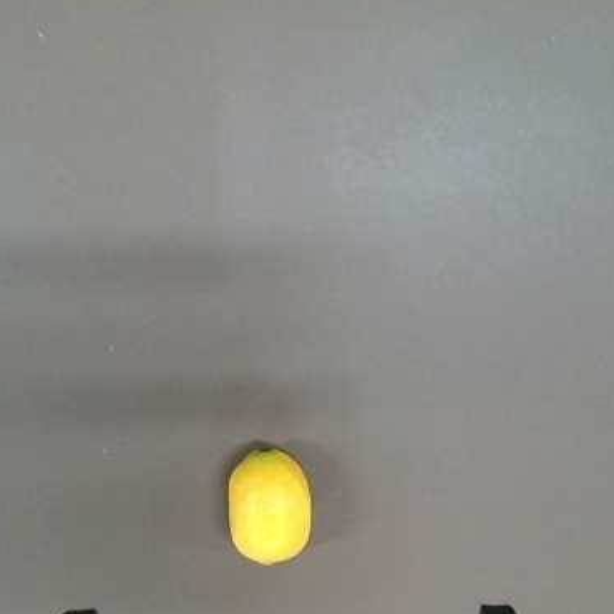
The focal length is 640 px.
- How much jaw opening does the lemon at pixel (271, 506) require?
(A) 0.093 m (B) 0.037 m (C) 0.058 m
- (C)
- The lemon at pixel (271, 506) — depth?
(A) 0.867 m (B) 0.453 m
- (B)
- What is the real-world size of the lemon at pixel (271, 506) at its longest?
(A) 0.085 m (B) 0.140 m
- (A)
